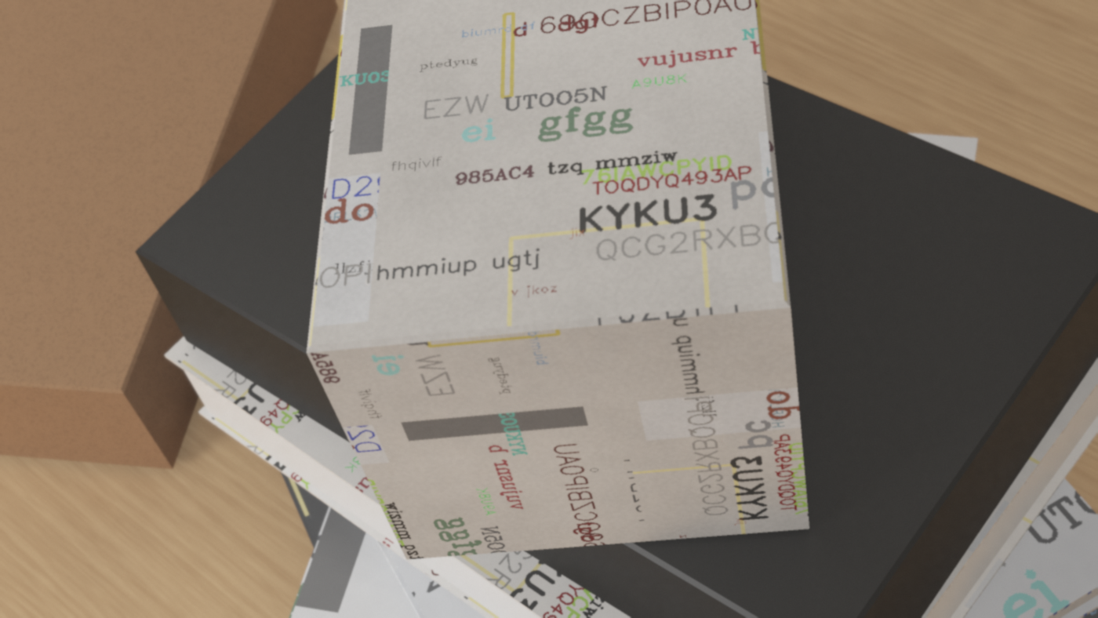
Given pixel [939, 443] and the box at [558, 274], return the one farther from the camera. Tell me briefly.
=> I'd go with pixel [939, 443].
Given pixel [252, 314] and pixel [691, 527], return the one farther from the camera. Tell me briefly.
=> I'd go with pixel [252, 314].
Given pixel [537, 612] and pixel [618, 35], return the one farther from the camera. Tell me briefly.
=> I'd go with pixel [537, 612].
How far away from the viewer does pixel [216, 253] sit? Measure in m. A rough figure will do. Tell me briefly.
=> The camera is 0.37 metres from pixel [216, 253].
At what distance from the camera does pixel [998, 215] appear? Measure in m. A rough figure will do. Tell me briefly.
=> I'd say 0.34 metres.
